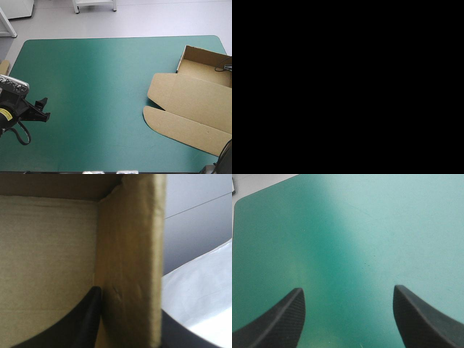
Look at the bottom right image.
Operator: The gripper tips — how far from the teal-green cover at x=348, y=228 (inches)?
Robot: 14.9
